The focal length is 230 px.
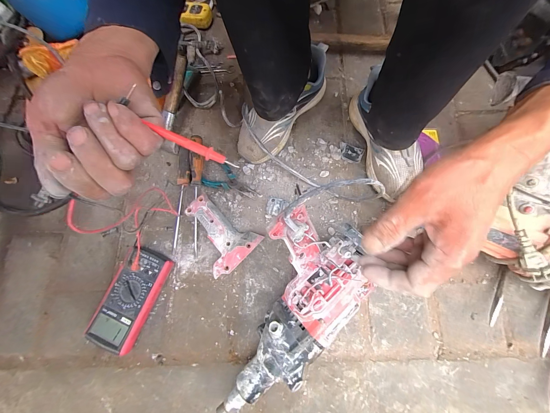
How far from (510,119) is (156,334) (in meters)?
0.591

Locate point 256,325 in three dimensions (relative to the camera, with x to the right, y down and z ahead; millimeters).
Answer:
(-35, 228, 450)

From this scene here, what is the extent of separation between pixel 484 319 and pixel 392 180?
302mm

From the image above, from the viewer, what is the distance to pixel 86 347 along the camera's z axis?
461mm

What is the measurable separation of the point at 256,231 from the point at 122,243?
0.959 feet

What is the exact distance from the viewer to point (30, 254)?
519 mm

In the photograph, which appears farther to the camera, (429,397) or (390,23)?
(390,23)

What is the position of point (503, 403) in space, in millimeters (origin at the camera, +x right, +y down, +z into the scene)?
(391, 338, 403)

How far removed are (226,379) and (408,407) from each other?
0.321 metres

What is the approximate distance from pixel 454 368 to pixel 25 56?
1059mm

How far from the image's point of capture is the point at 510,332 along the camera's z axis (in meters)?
0.427

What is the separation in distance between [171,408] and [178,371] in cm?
5.9

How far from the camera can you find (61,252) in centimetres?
51.8

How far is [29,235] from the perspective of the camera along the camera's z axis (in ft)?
1.728

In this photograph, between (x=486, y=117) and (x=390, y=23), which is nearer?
(x=486, y=117)

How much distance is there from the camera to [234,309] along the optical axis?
0.461m

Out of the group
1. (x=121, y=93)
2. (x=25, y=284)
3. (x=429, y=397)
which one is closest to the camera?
(x=121, y=93)

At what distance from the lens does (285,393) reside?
0.425 meters

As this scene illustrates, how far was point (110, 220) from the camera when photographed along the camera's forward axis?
51.8 centimetres

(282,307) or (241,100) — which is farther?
(241,100)

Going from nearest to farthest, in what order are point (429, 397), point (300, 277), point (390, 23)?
point (300, 277) → point (429, 397) → point (390, 23)

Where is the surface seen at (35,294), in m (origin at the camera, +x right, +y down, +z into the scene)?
(-0.502, 0.185, 0.493)

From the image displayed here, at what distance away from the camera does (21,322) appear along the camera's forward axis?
0.491 m
